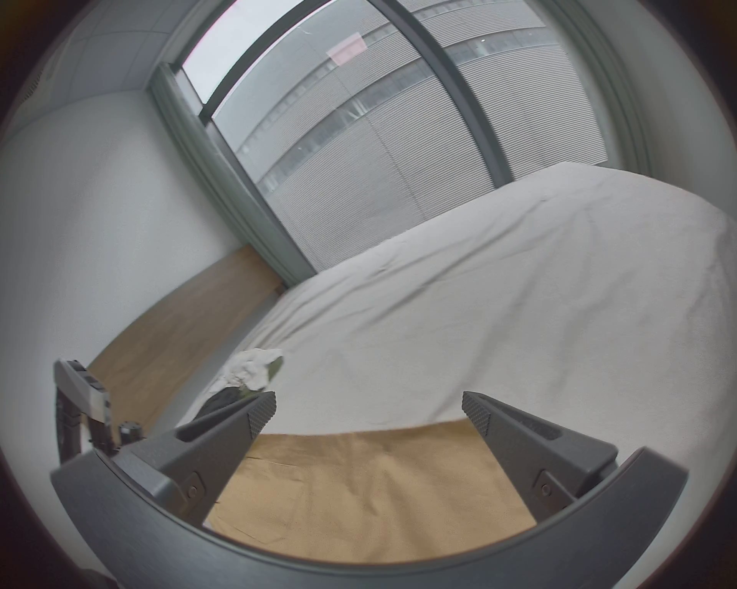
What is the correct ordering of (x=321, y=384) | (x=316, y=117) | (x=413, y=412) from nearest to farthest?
(x=413, y=412)
(x=321, y=384)
(x=316, y=117)

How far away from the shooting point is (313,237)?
1361mm

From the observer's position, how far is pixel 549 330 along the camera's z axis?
200 mm

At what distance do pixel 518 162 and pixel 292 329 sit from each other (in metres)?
1.33

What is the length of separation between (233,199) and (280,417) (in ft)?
4.54

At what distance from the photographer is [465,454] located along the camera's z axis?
0.496ft

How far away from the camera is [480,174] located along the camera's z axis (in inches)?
36.26

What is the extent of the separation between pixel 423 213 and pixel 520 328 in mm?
1029

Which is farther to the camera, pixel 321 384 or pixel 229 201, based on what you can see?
pixel 229 201

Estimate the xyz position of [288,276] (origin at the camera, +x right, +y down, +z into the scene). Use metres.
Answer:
(-0.593, -0.144, 1.436)

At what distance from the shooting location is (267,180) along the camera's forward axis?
1.20 metres

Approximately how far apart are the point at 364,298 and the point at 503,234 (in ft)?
1.41

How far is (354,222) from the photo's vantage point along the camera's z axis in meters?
1.24

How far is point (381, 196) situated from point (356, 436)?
118.4 cm

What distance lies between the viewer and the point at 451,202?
1.04 meters

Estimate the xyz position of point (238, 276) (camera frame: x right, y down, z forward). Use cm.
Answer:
(-86.5, -12.8, 119.0)

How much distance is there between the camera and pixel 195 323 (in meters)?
0.86

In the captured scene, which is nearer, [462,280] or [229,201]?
[462,280]

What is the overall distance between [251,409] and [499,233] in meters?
0.60

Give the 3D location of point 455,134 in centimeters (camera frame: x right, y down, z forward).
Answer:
(47.4, -87.1, 84.3)

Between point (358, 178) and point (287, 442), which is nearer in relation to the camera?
point (287, 442)

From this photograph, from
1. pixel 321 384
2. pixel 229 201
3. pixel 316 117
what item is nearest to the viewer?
pixel 321 384

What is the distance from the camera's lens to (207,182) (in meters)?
1.07
